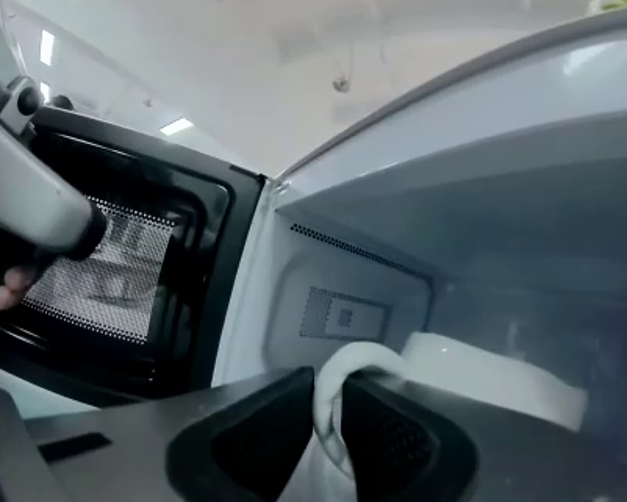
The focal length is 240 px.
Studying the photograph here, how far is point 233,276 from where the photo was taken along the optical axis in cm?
19.0

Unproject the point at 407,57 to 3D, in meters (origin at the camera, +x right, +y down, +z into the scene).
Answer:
(1.001, -2.178, 2.070)

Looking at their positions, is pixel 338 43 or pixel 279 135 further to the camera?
pixel 279 135

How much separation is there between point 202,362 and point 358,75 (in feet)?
11.11

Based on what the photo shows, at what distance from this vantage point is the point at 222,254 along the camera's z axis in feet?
0.61

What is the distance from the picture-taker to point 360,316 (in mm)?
272

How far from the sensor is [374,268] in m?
0.26

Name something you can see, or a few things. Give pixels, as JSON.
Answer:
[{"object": "cup", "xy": [498, 391]}]

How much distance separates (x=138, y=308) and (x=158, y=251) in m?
0.05

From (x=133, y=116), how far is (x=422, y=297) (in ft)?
16.35

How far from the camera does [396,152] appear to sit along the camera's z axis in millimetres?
82

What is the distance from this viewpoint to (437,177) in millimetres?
77

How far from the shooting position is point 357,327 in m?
0.27

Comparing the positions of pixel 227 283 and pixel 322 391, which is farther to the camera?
pixel 227 283

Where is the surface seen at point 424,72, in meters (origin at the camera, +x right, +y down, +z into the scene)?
(1.258, -2.108, 2.198)

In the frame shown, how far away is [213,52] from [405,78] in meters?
2.26

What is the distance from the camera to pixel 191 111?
220.2 cm

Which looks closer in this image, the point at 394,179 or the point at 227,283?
the point at 394,179
